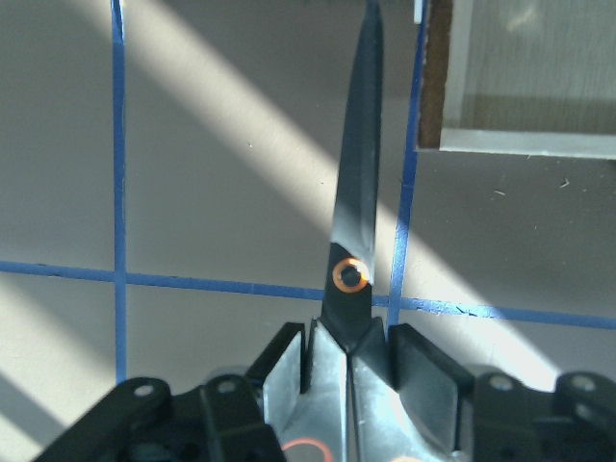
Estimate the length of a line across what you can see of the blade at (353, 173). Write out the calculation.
Physical size ≈ 1.2 cm
Endpoints: (338, 173), (377, 175)
Size in pixels = √((377 - 338)² + (175 - 173)²) = 39 px
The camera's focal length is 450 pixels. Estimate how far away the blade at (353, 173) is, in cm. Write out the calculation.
Depth = focal length · physical size / size in pixels = 450 · 1.2 / 39 = 13.8 cm
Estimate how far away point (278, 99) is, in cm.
35.1
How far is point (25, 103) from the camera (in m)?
0.365
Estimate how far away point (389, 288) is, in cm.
37.4
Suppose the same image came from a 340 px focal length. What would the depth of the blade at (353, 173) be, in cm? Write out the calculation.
Depth = focal length · physical size / size in pixels = 340 · 1.2 / 39 = 10.5 cm
